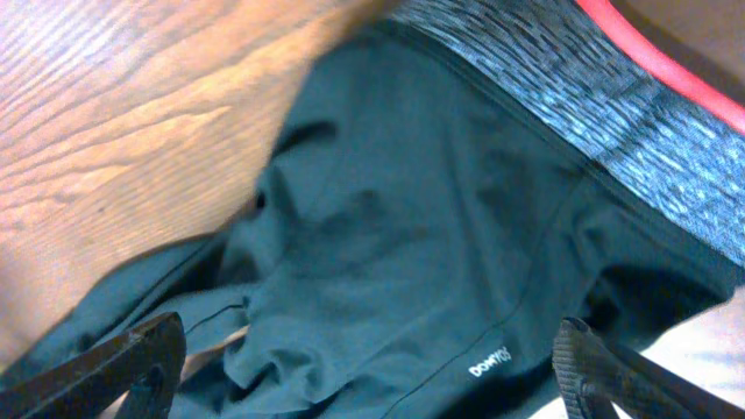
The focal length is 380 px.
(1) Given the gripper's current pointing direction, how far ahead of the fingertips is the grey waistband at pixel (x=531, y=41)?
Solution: Approx. 11.1 cm.
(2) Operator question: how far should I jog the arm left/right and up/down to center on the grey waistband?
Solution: Right: 7.1 cm, then up: 6.9 cm.
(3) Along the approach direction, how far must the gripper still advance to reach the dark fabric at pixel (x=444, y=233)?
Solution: Approx. 11.5 cm.
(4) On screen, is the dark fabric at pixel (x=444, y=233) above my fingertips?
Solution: Yes.
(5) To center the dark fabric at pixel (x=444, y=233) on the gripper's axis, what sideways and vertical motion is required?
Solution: Right: 4.1 cm, then down: 3.0 cm.
